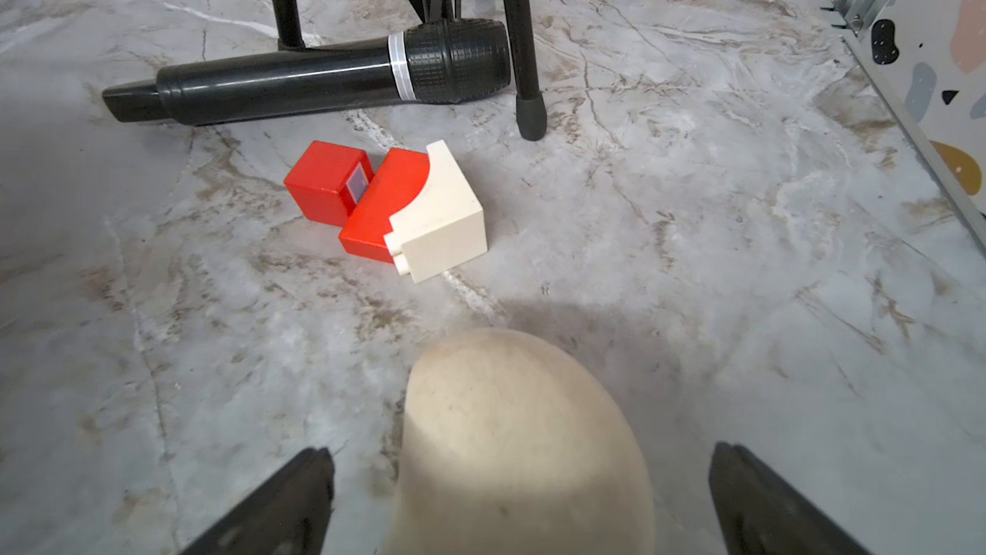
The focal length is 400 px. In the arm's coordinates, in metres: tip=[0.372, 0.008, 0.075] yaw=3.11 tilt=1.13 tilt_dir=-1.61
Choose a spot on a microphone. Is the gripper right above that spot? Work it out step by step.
Microphone: pixel (444, 62)
Where the gripper would land: (524, 502)
Gap right in the image ~ -0.049 m
Gap up in the image ~ 0.198 m
Image right, in the arm's axes = (cos(yaw), sin(yaw)) = (cos(3.11), sin(3.11)) = (-1.000, 0.032)
Image up, in the arm's axes = (-sin(yaw), cos(yaw)) = (-0.032, -1.000)
Move = gap right * image right + gap up * image up = -0.049 * (-1.000, 0.032) + 0.198 * (-0.032, -1.000) = (0.043, -0.200) m
Goal = tip + move = (0.372, 0.008) + (0.043, -0.200) = (0.415, -0.192) m
Distance to move = sqrt(0.043**2 + (-0.200)**2) = 0.205 m
Lined up (within 0.02 m)? 0.205 >= 0.02, so no
